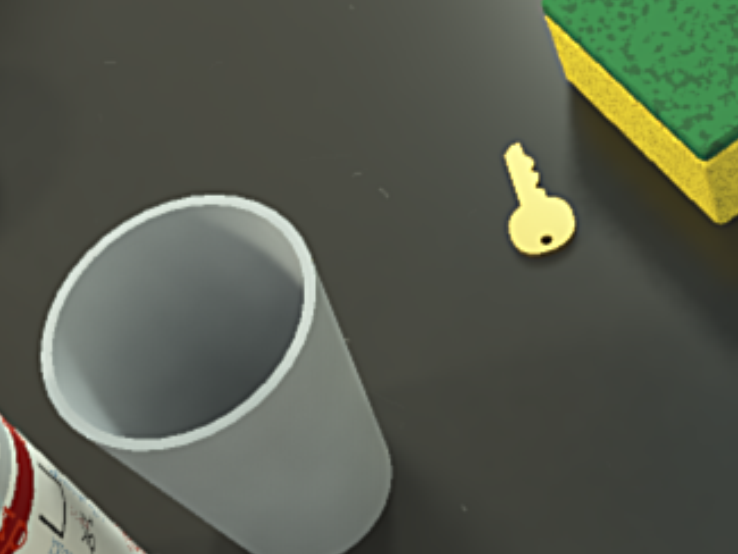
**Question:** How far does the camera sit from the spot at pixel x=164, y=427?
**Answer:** 478 millimeters

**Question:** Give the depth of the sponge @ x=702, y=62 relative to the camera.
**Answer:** 493 millimeters

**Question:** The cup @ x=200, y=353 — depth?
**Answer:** 485 millimeters

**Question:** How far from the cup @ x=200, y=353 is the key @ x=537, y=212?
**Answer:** 120 millimeters

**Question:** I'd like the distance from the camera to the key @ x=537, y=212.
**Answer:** 528 millimeters

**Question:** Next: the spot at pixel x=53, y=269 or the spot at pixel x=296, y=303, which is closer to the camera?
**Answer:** The spot at pixel x=296, y=303

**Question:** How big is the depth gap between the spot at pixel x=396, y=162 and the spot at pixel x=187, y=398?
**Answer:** 74 millimeters

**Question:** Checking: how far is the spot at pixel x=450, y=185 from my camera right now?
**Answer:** 549 millimeters

